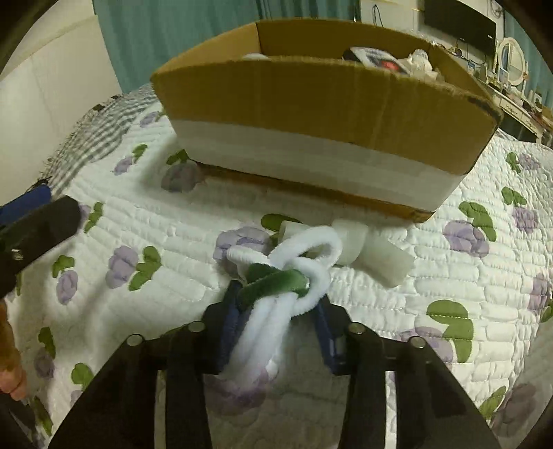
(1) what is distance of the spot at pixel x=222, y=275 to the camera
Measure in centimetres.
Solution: Roughly 13.6 cm from the viewpoint.
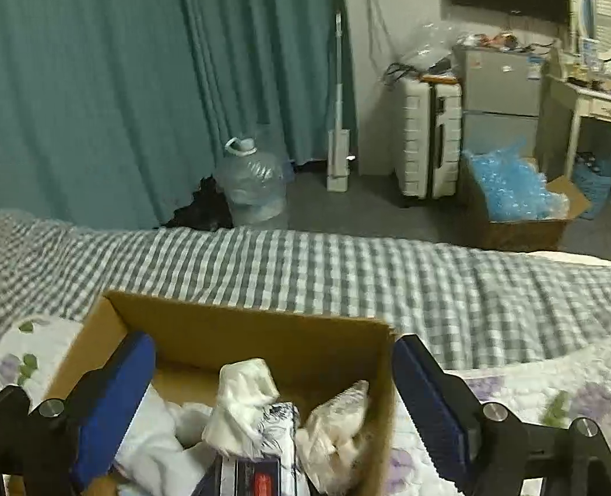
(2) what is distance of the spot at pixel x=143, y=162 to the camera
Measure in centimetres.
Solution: Roughly 150.4 cm from the viewpoint.
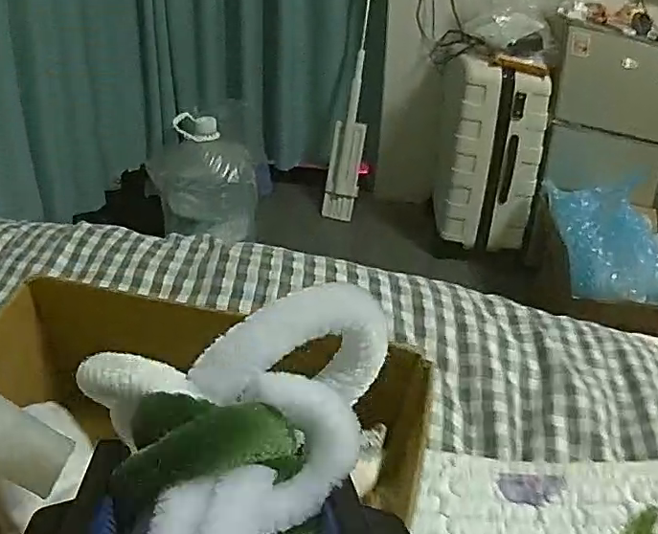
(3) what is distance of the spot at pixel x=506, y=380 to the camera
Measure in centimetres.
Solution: Roughly 40.8 cm from the viewpoint.
